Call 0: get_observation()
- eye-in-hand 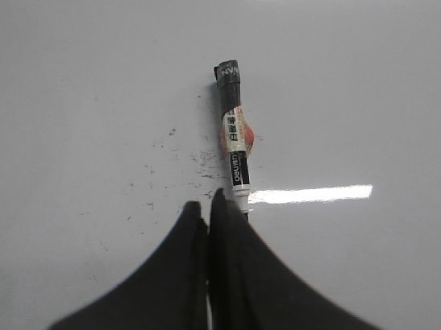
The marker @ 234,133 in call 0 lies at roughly 13 inches from the camera.
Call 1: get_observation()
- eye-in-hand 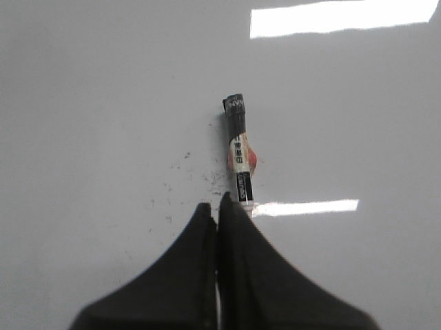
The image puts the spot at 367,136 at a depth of 14 inches.
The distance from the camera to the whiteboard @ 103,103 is 15 inches.
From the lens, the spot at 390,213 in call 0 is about 14 inches away.
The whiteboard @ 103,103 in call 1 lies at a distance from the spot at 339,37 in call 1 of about 11 inches.
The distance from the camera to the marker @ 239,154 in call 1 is 13 inches.
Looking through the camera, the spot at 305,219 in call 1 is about 13 inches away.
